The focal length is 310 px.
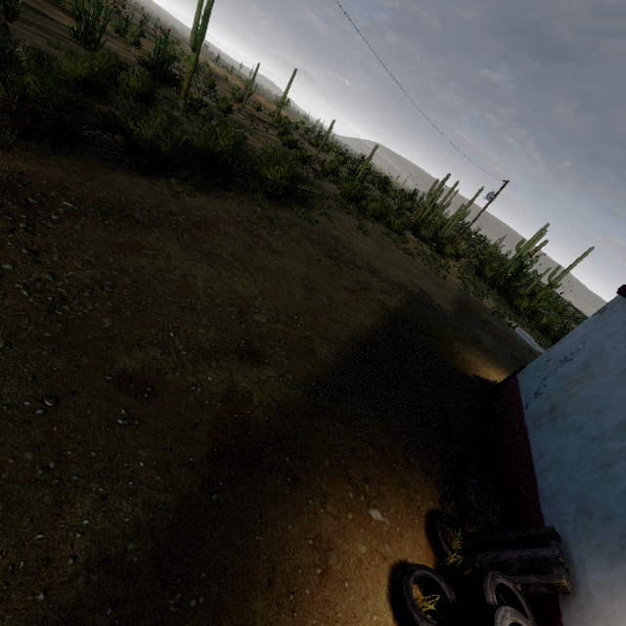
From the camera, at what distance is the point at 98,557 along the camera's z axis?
2.59 meters

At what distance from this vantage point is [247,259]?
803cm

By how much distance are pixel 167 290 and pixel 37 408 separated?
2.75 metres

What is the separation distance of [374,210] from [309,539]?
2224cm

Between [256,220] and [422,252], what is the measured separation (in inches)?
670

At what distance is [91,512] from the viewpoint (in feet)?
9.08

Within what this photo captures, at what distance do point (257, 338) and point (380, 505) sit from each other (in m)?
3.27

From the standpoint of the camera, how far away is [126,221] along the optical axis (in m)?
6.64

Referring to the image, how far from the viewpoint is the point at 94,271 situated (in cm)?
498

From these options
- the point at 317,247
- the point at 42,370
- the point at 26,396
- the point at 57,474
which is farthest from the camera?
the point at 317,247

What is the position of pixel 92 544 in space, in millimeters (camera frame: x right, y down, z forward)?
(-1843, 1933, 2615)

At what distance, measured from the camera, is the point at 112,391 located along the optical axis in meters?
3.68

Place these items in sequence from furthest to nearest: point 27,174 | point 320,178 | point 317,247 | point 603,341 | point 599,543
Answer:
point 320,178 → point 317,247 → point 603,341 → point 27,174 → point 599,543

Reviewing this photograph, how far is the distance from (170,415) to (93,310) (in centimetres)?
194

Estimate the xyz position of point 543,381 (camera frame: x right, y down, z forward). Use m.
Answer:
(5.69, 1.70, 7.73)

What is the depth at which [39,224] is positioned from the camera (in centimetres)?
526

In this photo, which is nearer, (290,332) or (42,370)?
(42,370)

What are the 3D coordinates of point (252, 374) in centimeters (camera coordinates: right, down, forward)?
(-96, 98, 500)

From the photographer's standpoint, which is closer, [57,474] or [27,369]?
[57,474]

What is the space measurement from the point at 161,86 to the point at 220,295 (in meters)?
29.2

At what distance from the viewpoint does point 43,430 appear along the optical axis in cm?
304

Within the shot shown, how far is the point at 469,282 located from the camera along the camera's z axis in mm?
26984

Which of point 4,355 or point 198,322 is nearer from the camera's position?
point 4,355
